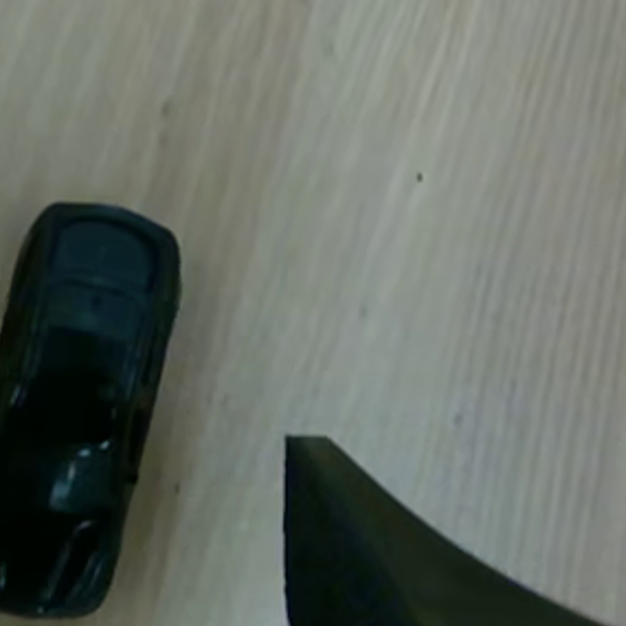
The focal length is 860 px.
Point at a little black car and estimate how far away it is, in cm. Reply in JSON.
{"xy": [62, 409], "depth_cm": 13.3}
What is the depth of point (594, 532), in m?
0.165
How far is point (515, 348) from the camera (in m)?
0.168
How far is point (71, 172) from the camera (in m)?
0.159
